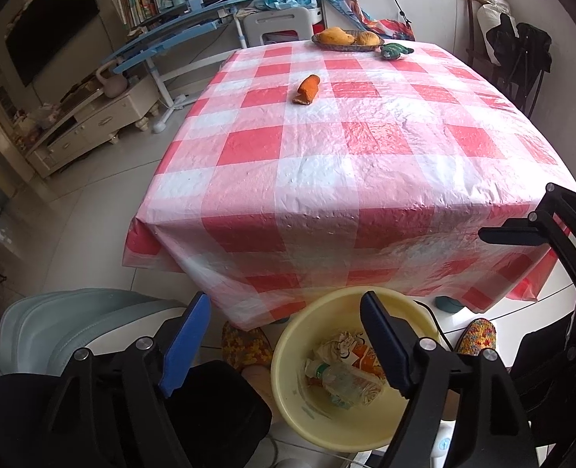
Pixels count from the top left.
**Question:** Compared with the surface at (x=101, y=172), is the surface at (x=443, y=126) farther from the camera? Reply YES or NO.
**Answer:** NO

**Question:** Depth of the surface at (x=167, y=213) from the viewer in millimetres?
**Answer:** Close to 181 millimetres.

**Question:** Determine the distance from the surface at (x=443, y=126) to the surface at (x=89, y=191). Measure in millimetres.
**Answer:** I'd say 1626 millimetres.

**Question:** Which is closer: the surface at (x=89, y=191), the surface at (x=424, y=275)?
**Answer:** The surface at (x=424, y=275) is closer to the camera.

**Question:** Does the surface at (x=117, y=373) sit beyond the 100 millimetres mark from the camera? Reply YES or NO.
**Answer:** NO

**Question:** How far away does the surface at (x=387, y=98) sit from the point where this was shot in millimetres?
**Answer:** I'd say 234 millimetres.

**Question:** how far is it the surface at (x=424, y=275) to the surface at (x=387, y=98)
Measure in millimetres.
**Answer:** The distance is about 218 millimetres.

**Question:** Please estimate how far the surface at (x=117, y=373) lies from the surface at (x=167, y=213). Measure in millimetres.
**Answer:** They're about 147 millimetres apart.

